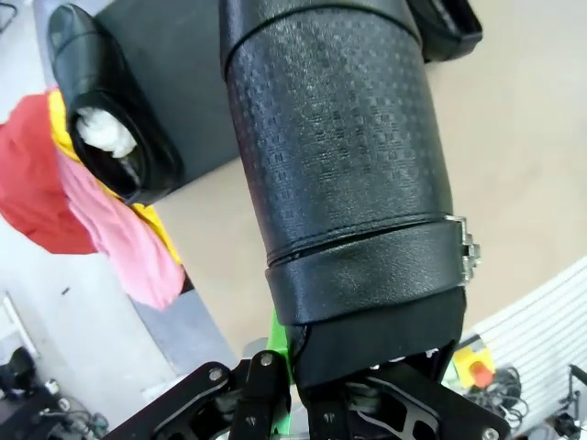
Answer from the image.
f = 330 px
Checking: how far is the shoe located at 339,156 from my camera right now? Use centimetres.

8.9 centimetres or so.

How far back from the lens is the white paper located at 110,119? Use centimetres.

Depth: 28.4 centimetres.

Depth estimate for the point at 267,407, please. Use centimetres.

It's roughly 8.3 centimetres from the lens.

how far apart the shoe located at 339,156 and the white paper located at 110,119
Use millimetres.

Around 290 millimetres, point to point.

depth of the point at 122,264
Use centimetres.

Close to 93.8 centimetres.

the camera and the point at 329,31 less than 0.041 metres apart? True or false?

False.

